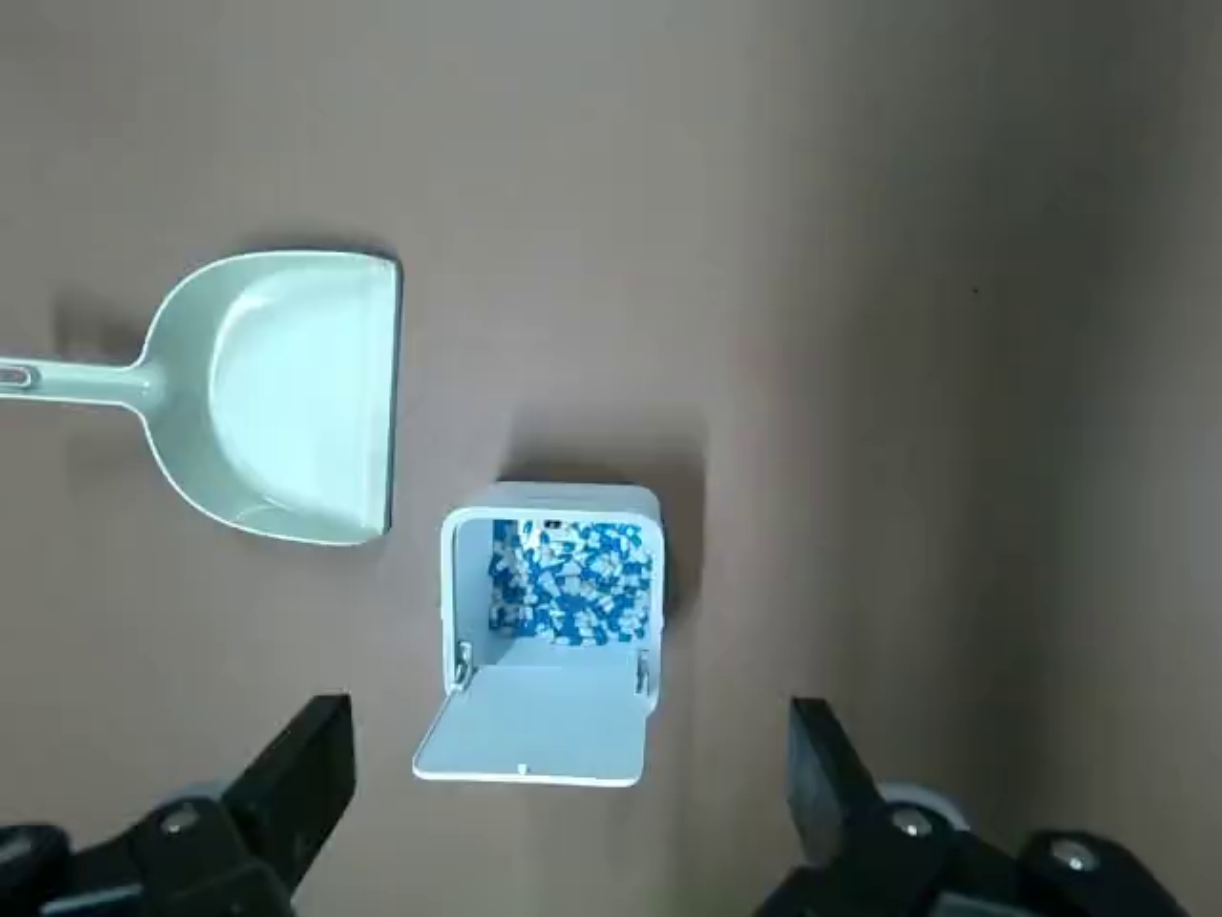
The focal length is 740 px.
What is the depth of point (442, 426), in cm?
60.7
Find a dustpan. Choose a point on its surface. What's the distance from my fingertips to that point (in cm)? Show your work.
Where the fingertips would meet: pixel (575, 709), depth ≈ 15.6 cm
Dustpan: pixel (260, 381), depth ≈ 60.9 cm
Forward = object depth - fingertip depth = 60.9 - 15.6 = 45.3 cm
Right of the fingertips ≈ -28.4 cm
Down from the fingertips ≈ -12.3 cm
Distance = √(forward² + right² + down²) = √(45.3² + (-28.4)² + (-12.3)²) = 54.9 cm
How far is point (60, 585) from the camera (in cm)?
65.3
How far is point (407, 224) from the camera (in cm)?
58.0
